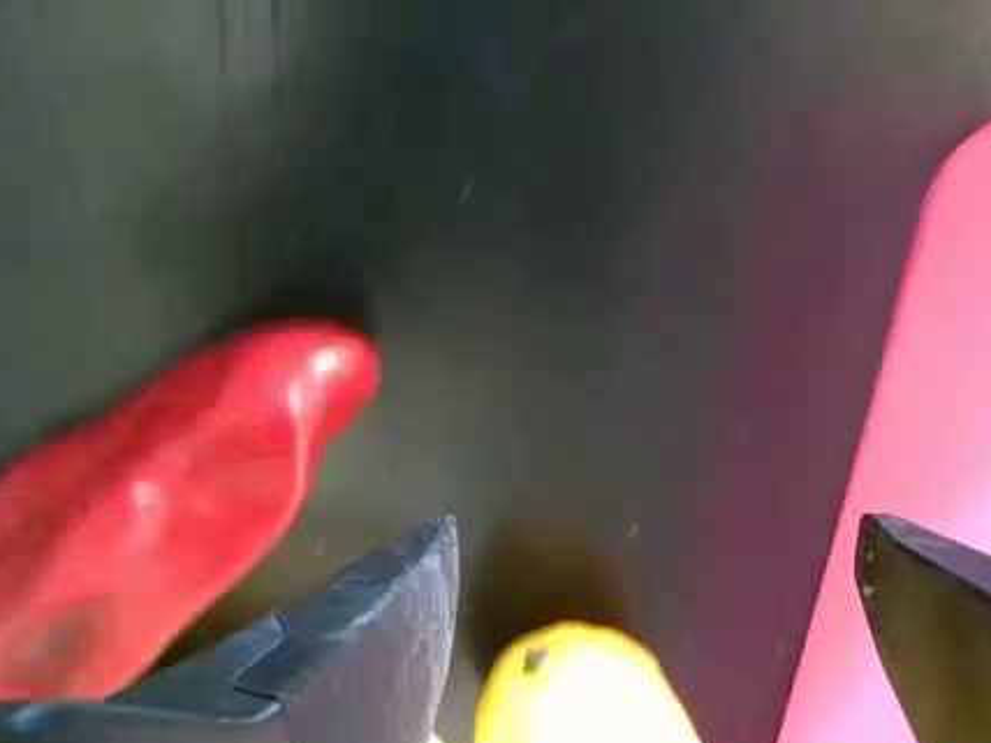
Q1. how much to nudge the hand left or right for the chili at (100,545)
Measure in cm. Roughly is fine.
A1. left: 9 cm

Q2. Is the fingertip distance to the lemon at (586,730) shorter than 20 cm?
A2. yes

